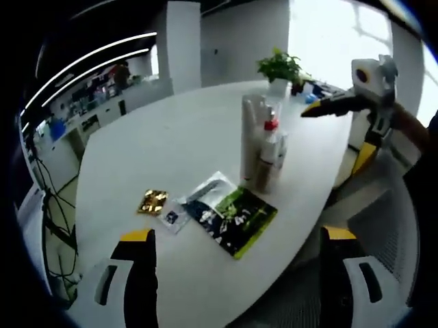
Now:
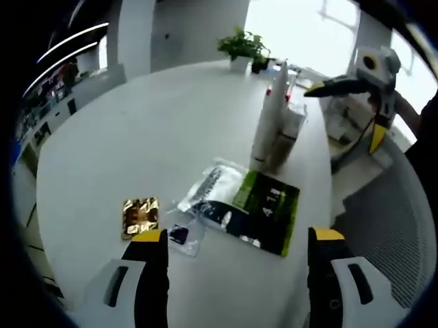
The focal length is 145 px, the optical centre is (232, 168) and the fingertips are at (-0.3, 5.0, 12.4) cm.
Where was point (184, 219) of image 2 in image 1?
[179, 209]
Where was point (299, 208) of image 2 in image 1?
[270, 225]
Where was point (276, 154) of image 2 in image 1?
[259, 175]
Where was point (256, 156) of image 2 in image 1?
[242, 175]
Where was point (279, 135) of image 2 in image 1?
[258, 159]
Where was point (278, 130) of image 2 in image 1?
[256, 154]
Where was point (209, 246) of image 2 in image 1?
[188, 231]
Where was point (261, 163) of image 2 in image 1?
[247, 182]
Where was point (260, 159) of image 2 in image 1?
[245, 178]
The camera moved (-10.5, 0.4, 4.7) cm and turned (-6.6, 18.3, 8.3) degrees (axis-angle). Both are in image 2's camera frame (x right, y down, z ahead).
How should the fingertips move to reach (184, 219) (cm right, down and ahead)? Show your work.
In image 1: (179, 209)
Lens distortion: small
Corrected for the turn = (179, 209) rotated by (6.6, -18.3, -8.3) degrees = (127, 209)
Disparity in x = 127 - 184 = -57 px
Pixels from centre = 127 - 232 = -105 px
Depth = (focal length × move right - pixels from centre × move ahead) / disparity = (145 × (-10.5) - (-105) × 4.7) / (-57) = (-1522.5 - (-493.5)) / (-57) = -1029 / (-57) = 18.1 cm
Right of the camera ≈ -6.6 cm
Down from the camera ≈ 7.0 cm
From the fingertips = (right, down, depth) - fingertips = (-6.6, 7.0, 18.1) - (-0.3, 5.0, 12.4) = (-6.3, 2.0, 5.7) cm
If I closed now, would that point be between the fingertips? no
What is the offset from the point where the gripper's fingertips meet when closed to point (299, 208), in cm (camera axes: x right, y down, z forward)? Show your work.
In image 1: (270, 225)
Lens distortion: small
Corrected for the turn = (270, 225) rotated by (6.6, -18.3, -8.3) degrees = (229, 202)
Disparity in x = 229 - 299 = -70 px
Pixels from centre = 229 - 232 = -3 px
Depth = (focal length × move right - pixels from centre × move ahead) / disparity = (145 × (-10.5) - (-3) × 4.7) / (-70) = (-1522.5 - (-14.1)) / (-70) = -1508.4 / (-70) = 21.5 cm
Right of the camera ≈ 11.0 cm
Down from the camera ≈ 6.7 cm
From the fingertips = (right, down, depth) - fingertips = (11.0, 6.7, 21.5) - (-0.3, 5.0, 12.4) = (11.3, 1.7, 9.1) cm
If I closed now, would that point be between the fingertips? no
